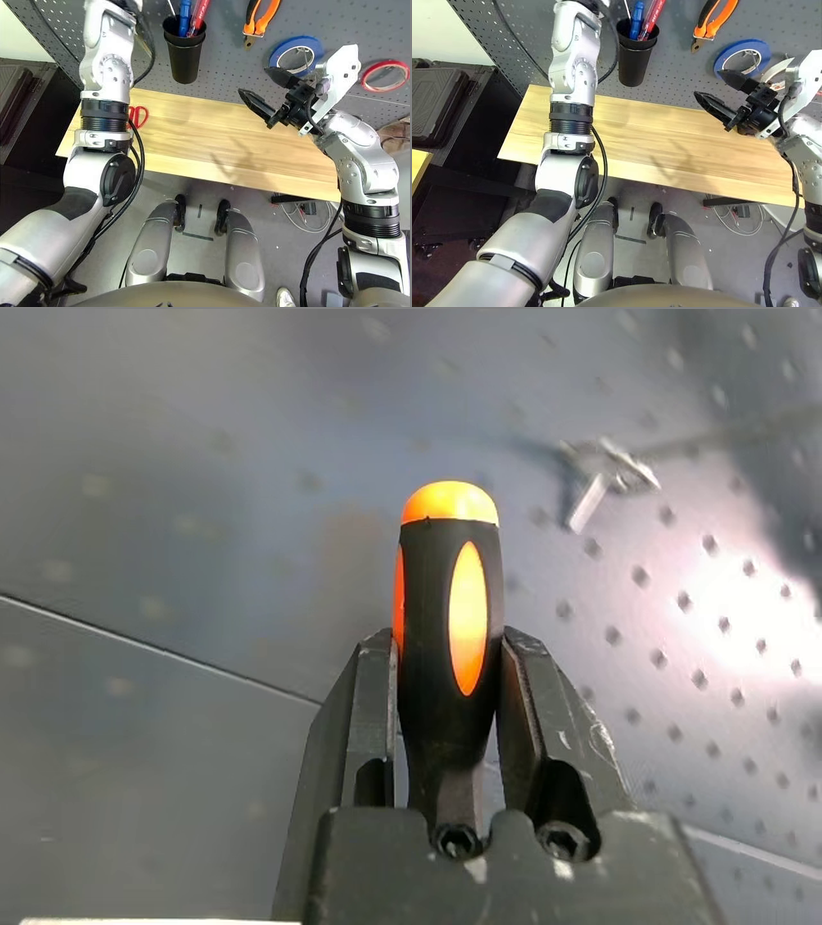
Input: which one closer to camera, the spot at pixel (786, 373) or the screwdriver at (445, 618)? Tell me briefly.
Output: The screwdriver at (445, 618), it seems.
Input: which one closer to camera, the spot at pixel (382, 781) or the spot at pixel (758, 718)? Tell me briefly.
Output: The spot at pixel (382, 781), it seems.
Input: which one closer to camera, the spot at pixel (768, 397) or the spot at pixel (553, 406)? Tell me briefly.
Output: The spot at pixel (553, 406), it seems.
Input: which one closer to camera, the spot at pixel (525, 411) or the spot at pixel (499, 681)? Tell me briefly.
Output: The spot at pixel (499, 681), it seems.
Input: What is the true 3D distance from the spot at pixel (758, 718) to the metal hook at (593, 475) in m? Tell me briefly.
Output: Just about 0.144 m.
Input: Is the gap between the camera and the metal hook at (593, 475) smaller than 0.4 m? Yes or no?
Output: yes
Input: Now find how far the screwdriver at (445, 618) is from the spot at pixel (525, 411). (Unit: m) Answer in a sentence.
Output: My estimate is 0.099 m.
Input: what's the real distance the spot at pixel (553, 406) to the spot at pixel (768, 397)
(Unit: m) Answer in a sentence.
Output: My estimate is 0.104 m.
